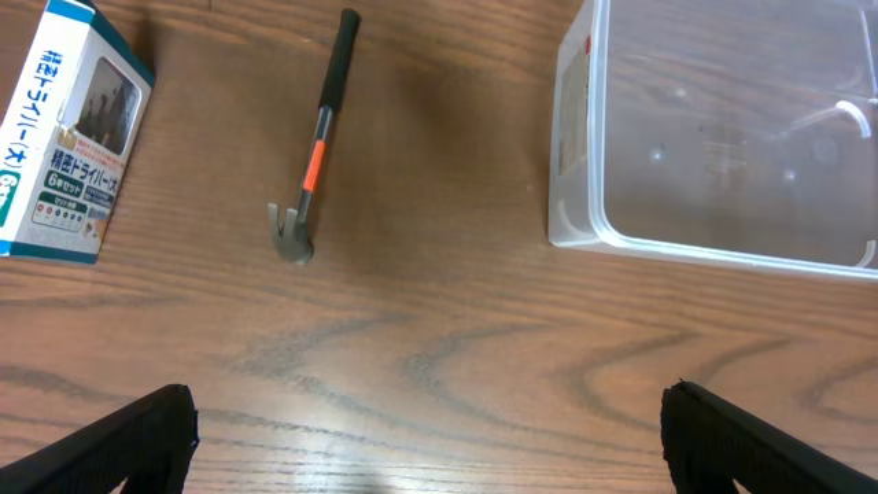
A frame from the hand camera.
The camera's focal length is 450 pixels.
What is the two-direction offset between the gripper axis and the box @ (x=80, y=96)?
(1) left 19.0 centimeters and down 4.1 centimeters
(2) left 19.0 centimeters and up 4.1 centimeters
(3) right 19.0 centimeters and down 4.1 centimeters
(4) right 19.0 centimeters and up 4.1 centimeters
2
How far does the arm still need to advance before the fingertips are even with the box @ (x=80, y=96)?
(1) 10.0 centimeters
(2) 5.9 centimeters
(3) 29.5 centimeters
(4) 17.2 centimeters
4
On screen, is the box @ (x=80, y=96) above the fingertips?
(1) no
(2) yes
2
